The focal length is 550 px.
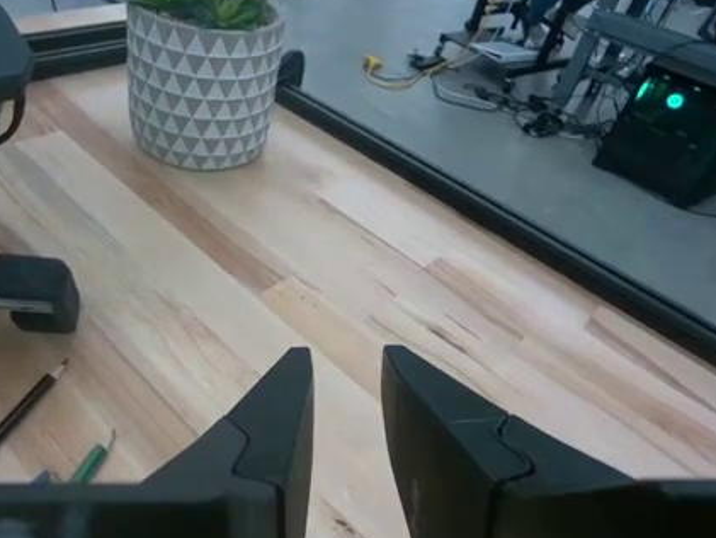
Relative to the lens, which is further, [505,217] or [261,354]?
[505,217]

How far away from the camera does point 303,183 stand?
51.2cm

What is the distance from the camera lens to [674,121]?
258.6cm

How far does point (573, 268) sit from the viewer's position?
0.488 metres

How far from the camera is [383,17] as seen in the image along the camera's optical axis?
3.987 metres

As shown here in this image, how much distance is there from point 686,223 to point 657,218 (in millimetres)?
136

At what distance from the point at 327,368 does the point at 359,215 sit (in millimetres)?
180

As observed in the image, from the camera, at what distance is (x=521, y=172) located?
101.80 inches

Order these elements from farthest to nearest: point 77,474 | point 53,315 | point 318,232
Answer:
point 318,232, point 53,315, point 77,474

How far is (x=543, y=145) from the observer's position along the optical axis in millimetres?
2869

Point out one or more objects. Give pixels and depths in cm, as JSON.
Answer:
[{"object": "potted plant", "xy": [204, 80], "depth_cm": 43.0}]

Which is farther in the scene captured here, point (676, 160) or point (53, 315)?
point (676, 160)

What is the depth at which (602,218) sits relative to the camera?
2407 millimetres

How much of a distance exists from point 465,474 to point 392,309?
1.110 feet

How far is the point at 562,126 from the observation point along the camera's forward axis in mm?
3069

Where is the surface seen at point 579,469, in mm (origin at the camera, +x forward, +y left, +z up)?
(63, -24, -22)

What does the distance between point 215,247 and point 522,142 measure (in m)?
2.662

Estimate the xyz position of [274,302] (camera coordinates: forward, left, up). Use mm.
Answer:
(388, 60, -23)
